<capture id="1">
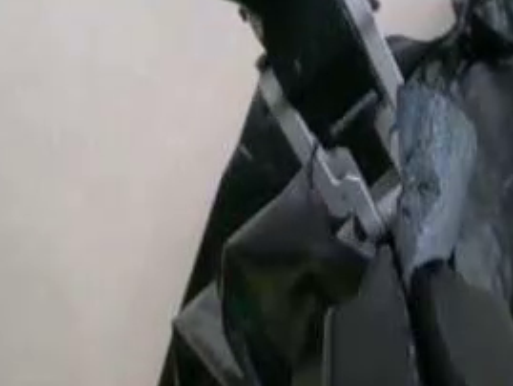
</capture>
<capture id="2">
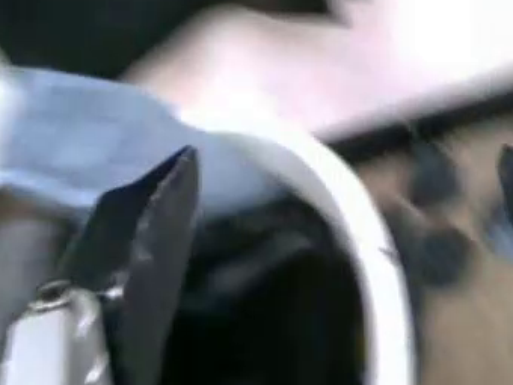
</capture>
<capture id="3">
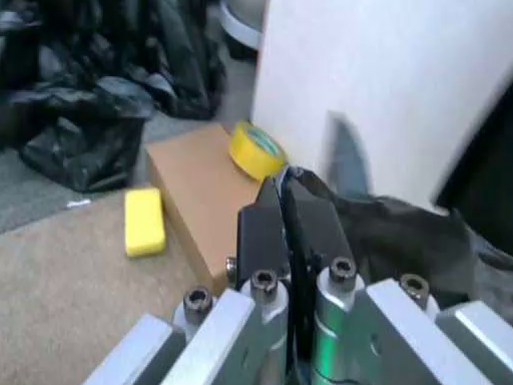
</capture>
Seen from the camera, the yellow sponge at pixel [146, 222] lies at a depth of 55.7 cm.
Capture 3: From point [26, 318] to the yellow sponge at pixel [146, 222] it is 20.0 cm.
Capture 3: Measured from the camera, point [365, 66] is 52.2 cm away.
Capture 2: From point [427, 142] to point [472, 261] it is 12.7 cm.
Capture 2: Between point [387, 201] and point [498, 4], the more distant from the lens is point [387, 201].
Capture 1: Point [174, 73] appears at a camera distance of 60.2 cm.
